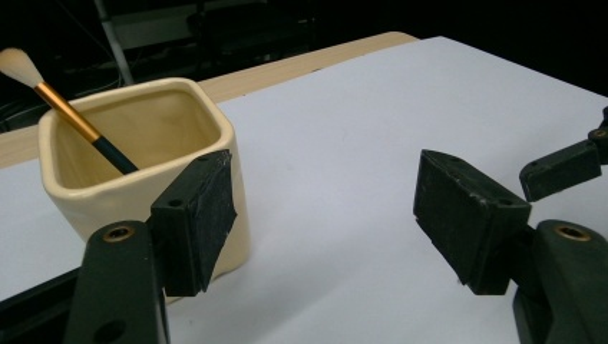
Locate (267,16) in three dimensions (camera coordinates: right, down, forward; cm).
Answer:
(-14.3, -63.8, 127.3)

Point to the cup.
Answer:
(145, 164)

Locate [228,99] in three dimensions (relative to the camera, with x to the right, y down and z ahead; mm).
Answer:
(-99, -96, 416)

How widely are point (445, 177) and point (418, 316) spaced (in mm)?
142

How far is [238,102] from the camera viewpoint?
374mm

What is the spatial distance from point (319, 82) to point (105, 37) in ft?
5.472

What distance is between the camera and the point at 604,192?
275 millimetres

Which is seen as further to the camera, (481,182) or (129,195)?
(129,195)

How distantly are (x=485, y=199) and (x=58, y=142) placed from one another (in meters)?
0.183

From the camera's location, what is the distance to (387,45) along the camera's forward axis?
56.4cm

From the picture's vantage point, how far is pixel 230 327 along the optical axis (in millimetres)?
187

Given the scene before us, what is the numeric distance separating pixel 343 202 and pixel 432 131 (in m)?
0.151

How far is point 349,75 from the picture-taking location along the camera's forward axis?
1.403 feet

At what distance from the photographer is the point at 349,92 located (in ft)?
1.302

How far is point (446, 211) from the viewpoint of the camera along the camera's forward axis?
0.088 metres

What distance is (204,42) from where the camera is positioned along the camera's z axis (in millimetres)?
1113

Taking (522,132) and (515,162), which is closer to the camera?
(515,162)

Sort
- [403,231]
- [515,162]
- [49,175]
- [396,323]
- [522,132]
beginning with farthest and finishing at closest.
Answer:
[522,132] → [515,162] → [403,231] → [396,323] → [49,175]
